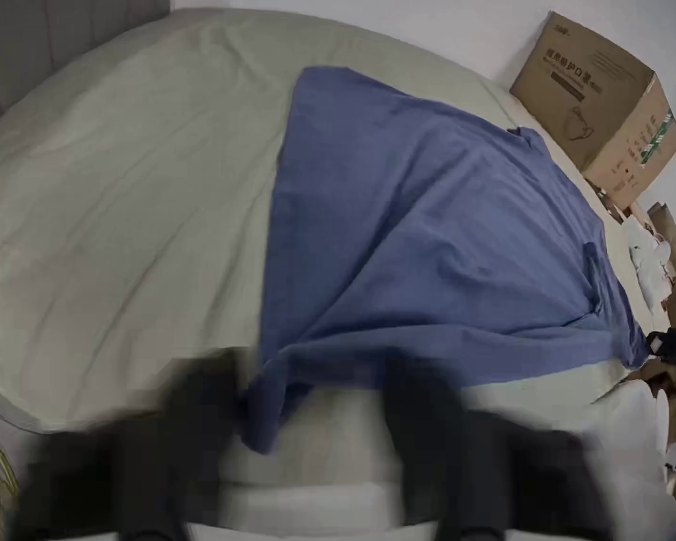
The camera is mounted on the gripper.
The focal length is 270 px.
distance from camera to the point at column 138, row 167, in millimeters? Close to 171 millimeters.
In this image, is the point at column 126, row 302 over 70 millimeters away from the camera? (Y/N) Y
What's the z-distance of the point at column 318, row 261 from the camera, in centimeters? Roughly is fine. Roughly 18 centimeters from the viewpoint.
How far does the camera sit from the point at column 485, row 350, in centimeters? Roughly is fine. It's about 17 centimeters away.
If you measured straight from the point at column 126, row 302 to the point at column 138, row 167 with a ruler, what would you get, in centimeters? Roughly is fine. approx 12 centimeters
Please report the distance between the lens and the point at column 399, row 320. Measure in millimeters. About 170 millimeters.
